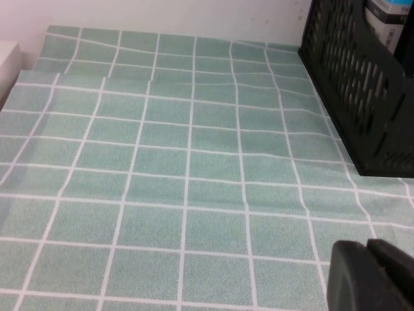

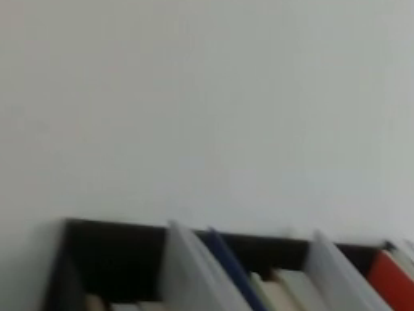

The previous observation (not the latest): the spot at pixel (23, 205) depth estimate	35.7 centimeters
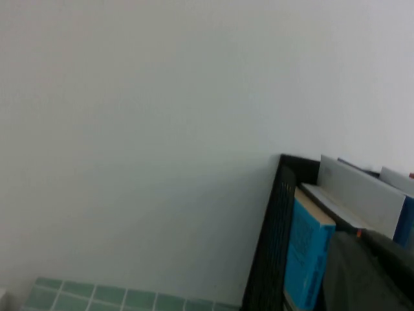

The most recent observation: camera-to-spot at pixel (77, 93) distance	56.3 centimeters
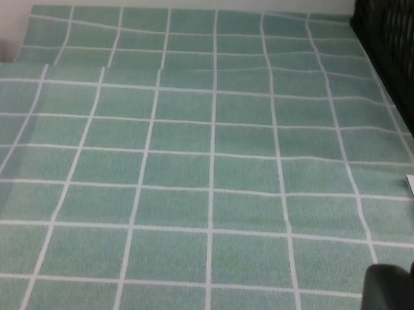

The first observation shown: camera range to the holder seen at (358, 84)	46.5 centimeters
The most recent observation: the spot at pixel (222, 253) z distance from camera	36.3 centimeters
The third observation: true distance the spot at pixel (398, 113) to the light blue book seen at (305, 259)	27.8 centimeters
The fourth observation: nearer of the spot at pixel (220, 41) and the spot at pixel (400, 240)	the spot at pixel (400, 240)
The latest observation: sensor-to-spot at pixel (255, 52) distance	57.4 centimeters
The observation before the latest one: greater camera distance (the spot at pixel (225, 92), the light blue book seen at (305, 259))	the spot at pixel (225, 92)
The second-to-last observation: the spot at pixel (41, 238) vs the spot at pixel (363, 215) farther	the spot at pixel (41, 238)
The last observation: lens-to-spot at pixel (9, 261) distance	34.8 centimeters
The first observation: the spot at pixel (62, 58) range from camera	56.7 centimeters
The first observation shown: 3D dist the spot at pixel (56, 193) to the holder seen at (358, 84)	33.0 centimeters
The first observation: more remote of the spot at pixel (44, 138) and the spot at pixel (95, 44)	the spot at pixel (95, 44)
